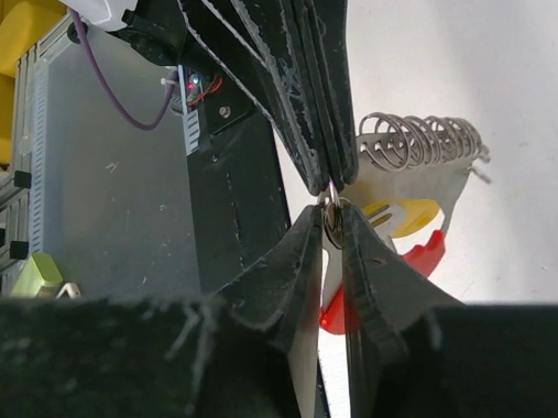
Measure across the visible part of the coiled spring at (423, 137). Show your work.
Actual size: about 1.9 cm
Opposite edges: (423, 118), (423, 166)
Size in the image = 166 - 118 = 48 px
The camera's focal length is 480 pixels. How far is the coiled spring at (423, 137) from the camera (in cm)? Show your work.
Depth = focal length * actual size / size in the image = 480 * 1.9 / 48 = 19.0 cm
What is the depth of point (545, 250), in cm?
34.1
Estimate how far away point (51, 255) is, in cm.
70.6
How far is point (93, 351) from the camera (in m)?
0.031
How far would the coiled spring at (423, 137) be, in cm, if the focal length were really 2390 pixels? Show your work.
Depth = focal length * actual size / size in the image = 2390 * 1.9 / 48 = 94.6 cm
